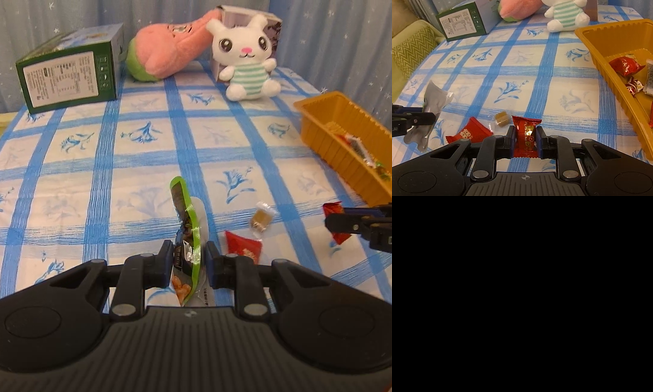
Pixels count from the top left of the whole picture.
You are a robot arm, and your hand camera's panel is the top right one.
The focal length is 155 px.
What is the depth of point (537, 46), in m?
0.36
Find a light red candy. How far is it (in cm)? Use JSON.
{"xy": [526, 136], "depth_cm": 13.6}
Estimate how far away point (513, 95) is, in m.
0.28
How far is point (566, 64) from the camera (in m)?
0.30
